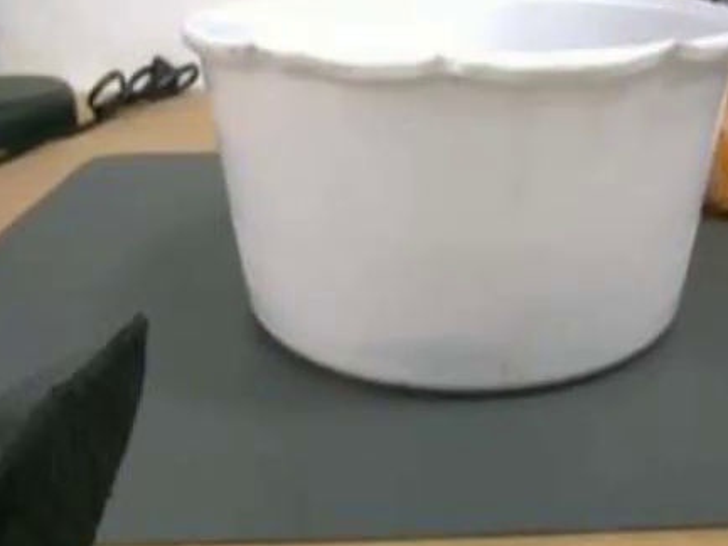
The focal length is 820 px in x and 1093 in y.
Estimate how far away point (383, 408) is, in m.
0.302
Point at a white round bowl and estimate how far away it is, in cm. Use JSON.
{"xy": [472, 184], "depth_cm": 27.2}
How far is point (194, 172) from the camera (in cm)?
57.5
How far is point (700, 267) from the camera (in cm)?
39.7
